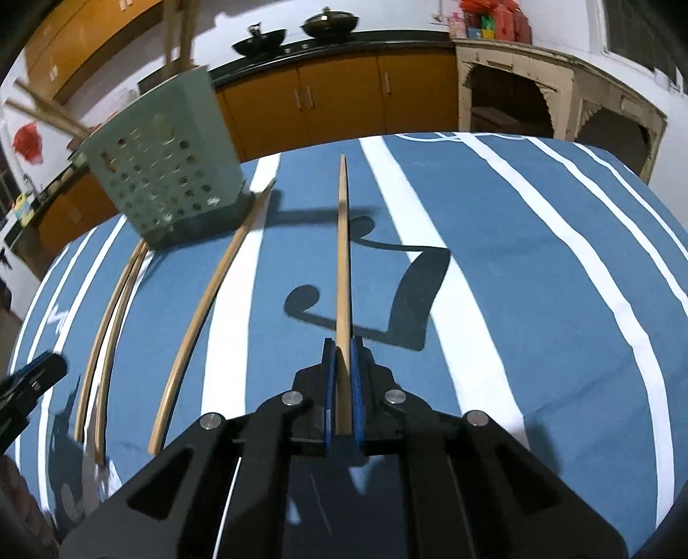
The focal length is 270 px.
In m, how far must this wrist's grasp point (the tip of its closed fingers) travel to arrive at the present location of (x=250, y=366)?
0.054

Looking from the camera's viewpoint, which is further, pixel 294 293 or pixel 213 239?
pixel 213 239

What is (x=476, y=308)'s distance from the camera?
137 mm

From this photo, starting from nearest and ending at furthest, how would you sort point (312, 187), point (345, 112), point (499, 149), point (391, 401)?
point (391, 401), point (312, 187), point (499, 149), point (345, 112)

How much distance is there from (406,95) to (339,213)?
1.282 m

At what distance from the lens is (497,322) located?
0.128m

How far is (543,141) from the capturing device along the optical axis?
0.291 meters

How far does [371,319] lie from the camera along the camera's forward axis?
0.473 ft

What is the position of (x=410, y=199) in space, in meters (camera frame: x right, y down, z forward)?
(0.057, -0.067, 0.212)

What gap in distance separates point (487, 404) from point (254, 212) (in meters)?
0.232

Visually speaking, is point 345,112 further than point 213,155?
Yes

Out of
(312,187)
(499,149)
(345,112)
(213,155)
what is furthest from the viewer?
(345,112)

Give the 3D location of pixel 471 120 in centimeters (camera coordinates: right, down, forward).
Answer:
(62.5, -77.5, 101.7)

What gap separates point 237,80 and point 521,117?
1.350m

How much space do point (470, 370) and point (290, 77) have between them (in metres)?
1.360

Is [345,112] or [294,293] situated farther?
[345,112]

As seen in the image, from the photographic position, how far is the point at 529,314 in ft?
0.416

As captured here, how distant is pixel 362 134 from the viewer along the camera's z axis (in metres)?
1.257

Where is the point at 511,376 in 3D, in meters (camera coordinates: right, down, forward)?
(0.085, 0.049, 0.108)

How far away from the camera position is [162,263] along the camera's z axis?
0.213 m

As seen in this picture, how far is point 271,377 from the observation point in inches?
5.08

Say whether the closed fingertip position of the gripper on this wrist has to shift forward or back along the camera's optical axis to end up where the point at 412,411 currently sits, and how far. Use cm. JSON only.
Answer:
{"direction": "back", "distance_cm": 6.3}

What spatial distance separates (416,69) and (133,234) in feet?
4.462

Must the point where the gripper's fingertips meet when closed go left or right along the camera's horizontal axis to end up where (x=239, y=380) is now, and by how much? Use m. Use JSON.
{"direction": "left", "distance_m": 0.058}

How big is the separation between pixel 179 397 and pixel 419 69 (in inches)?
57.80

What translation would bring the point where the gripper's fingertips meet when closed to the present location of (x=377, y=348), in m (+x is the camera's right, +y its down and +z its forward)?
(0.016, -0.001, 0.003)

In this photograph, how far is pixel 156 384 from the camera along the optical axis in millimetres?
131
